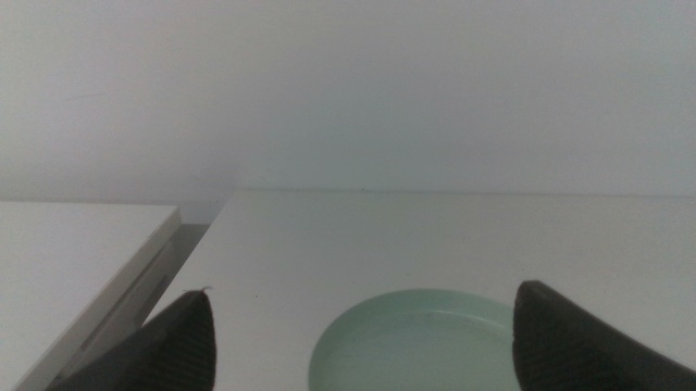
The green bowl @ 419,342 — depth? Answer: 383 millimetres
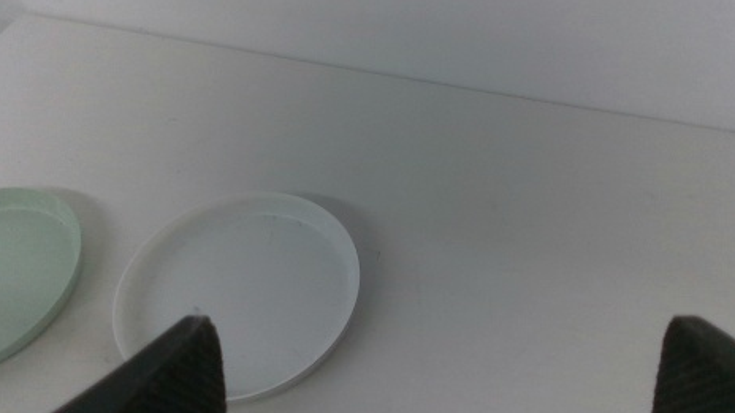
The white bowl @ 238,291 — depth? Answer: 576 millimetres
